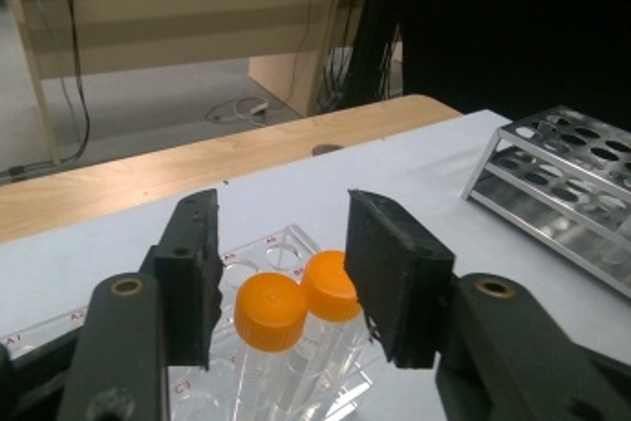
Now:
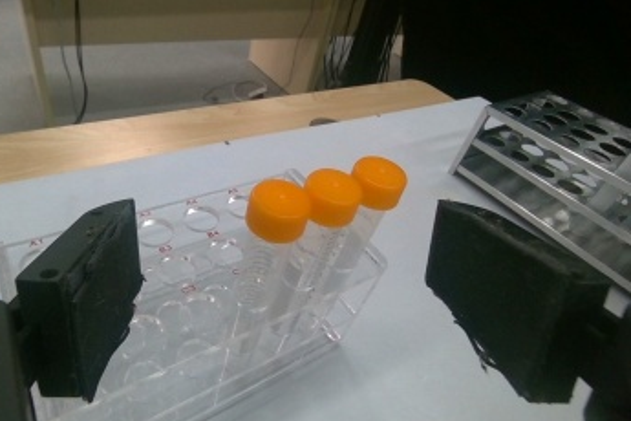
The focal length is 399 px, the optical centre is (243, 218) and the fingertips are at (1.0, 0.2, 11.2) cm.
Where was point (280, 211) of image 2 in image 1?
[270, 318]
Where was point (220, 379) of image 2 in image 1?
out of view
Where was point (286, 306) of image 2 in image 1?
[294, 393]
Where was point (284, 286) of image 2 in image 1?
[291, 374]
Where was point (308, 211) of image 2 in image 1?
[306, 312]
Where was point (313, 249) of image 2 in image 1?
[319, 340]
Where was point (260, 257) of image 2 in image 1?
[256, 361]
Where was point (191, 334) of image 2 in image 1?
out of view
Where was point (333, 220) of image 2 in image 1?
[337, 315]
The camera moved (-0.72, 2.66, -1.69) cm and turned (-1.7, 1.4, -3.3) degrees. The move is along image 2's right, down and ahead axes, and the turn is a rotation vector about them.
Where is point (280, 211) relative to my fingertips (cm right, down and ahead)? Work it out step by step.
In image 1: (270, 318)
Lens distortion: small
Corrected for the turn = (270, 318) rotated by (1.7, -1.4, 3.3) degrees = (255, 306)
Parallax in y = 306 - 211 = 95 px
Pixels from centre = 306 - 218 = 88 px
Depth = (focal length * move down - pixels from centre * move ahead) / parallax = (399 * 2.66 - 88 * (-1.69)) / 95 = (1061.34 - (-148.72)) / 95 = 1210.06 / 95 = 12.7 cm
Right of the camera = (x - centre x) * depth / focal length = (280 - 243) * 12.7 / 399 = 1.2 cm
Down from the camera = (y - centre y) * depth / focal length = (211 - 218) * 12.7 / 399 = -0.2 cm
From the fingertips = (right, down, depth) - fingertips = (1.2, -0.2, 12.7) - (1.0, 0.2, 11.2) = (0.2, -0.4, 1.5) cm
Between the fingers? no
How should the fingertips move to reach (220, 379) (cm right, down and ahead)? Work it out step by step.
In image 1: out of view, so can't triangulate
Depth by eye ~ 18.8 cm
Right of the camera = (x - centre x) * depth / focal length = (220 - 243) * 18.8 / 399 = -1.1 cm
Down from the camera = (y - centre y) * depth / focal length = (379 - 218) * 18.8 / 399 = 7.6 cm
From the fingertips = (right, down, depth) - fingertips = (-1.1, 7.6, 18.8) - (1.0, 0.2, 11.2) = (-2.1, 7.4, 7.6) cm
Between the fingers? no
